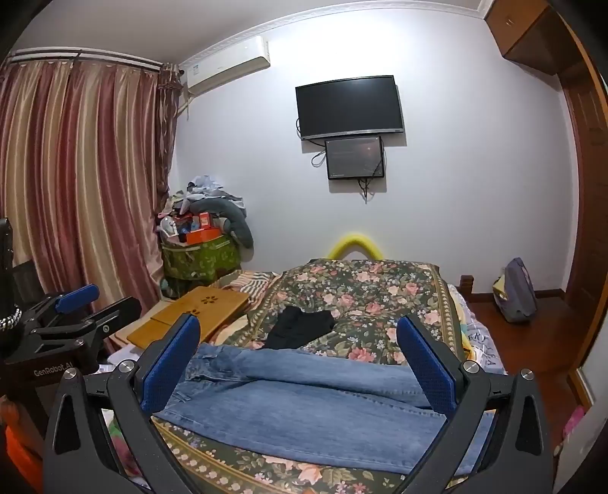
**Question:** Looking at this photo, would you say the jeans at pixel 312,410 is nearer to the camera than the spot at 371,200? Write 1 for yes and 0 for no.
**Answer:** 1

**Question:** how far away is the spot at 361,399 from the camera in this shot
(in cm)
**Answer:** Around 35.8 cm.

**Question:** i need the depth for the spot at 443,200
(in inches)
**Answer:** 54.8 in, roughly.

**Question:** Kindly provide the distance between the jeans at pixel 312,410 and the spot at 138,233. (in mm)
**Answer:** Just about 1918 mm.

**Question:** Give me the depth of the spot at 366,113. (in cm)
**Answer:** I'd say 134.1 cm.

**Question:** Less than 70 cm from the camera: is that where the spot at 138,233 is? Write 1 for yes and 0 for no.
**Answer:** 0

